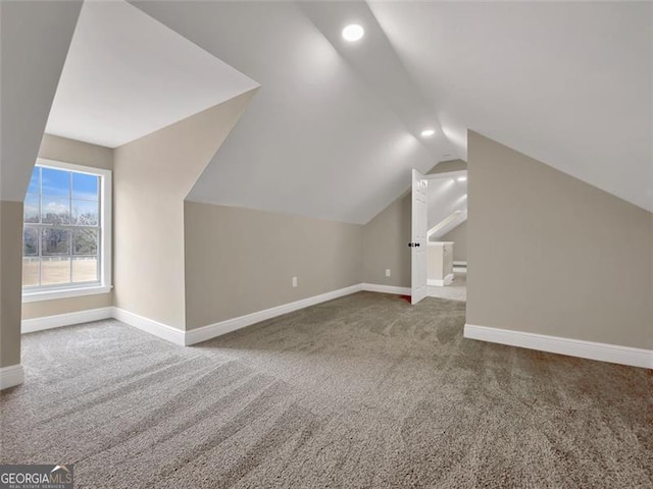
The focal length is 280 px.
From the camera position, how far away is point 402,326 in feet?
10.5

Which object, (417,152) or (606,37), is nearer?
(606,37)

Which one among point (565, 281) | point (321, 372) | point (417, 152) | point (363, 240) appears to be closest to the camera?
point (321, 372)

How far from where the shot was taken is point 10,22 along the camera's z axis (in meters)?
1.21

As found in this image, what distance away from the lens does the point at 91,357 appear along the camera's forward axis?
234 centimetres

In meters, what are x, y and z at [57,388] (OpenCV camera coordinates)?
(-1.78, 0.95, 1.85)

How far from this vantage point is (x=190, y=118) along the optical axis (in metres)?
2.50

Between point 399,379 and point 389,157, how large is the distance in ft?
9.56

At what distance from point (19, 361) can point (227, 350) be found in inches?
52.9

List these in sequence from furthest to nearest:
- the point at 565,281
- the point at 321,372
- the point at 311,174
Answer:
the point at 311,174 → the point at 565,281 → the point at 321,372

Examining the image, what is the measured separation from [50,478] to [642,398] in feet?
10.5

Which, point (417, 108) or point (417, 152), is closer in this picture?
point (417, 108)

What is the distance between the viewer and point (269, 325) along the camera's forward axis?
3.17m

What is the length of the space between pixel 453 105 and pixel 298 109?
1326 mm

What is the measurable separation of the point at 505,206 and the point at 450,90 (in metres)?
1.28

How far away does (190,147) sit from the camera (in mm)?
2500

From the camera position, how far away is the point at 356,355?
2.42m

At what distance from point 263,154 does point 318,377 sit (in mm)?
1968

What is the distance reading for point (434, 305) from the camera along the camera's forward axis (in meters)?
4.23

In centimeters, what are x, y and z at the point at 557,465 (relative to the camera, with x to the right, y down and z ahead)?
(101, 97, 123)

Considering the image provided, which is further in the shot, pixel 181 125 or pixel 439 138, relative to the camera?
pixel 439 138

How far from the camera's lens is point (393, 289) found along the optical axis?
5250 millimetres

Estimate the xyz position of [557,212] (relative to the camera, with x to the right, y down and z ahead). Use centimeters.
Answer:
(208, -29, 252)
